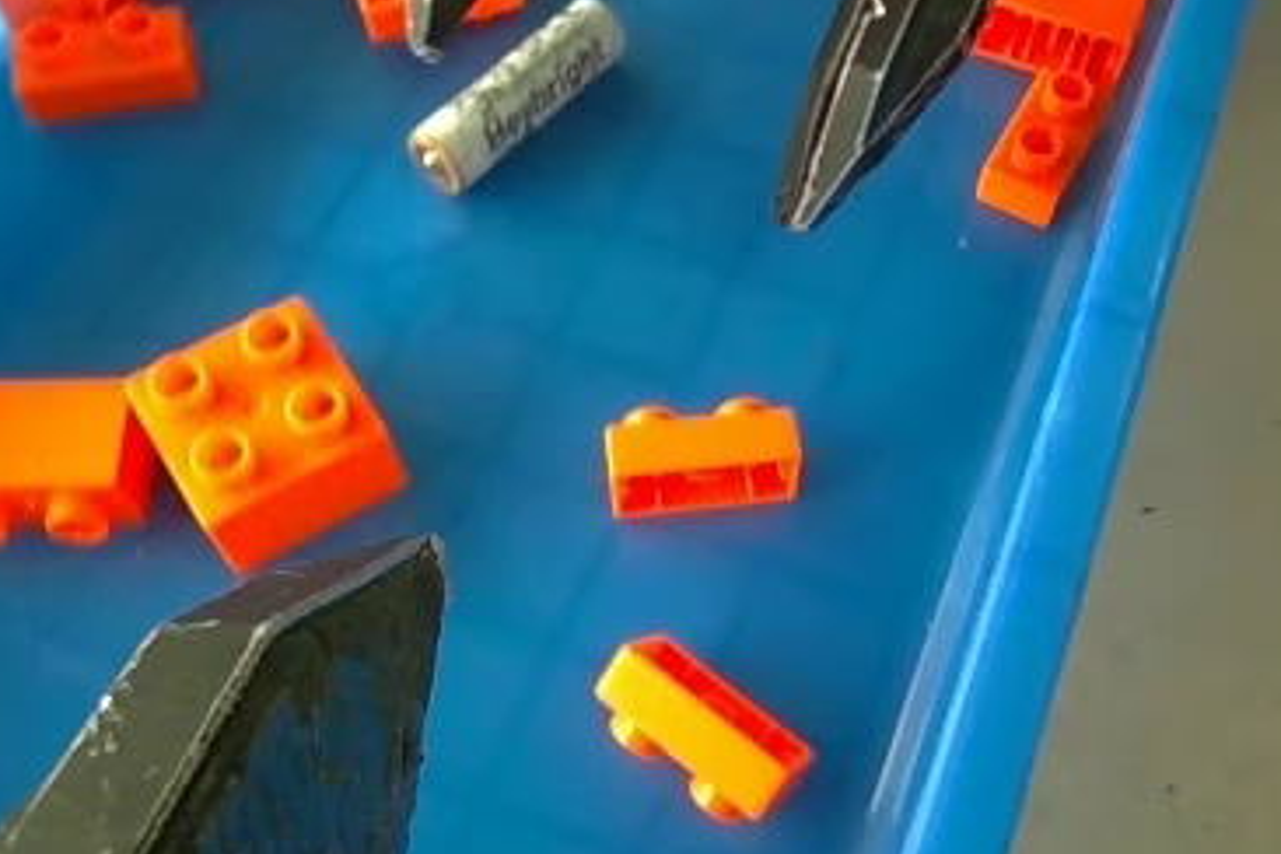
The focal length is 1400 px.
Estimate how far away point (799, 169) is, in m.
0.211
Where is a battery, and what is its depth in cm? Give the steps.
Pixel: (484, 120)
Endpoints: (428, 170), (612, 14)
Apparent span = √((612 - 428)² + (170 - 14)²) = 241 px
Actual span ≈ 4.5 cm
Depth = focal length × actual span / apparent span = 1400 × 4.5 / 241 = 26.1 cm
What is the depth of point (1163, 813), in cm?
20.9
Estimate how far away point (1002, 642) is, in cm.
16.9
